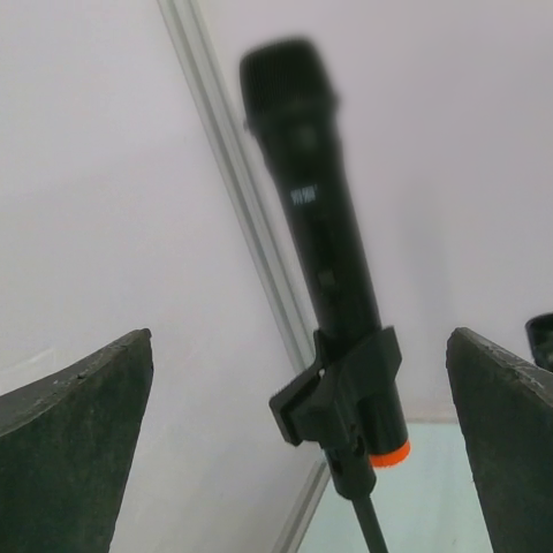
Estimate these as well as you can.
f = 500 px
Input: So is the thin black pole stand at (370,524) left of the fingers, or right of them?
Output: right
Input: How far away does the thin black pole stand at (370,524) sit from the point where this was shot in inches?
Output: 11.1
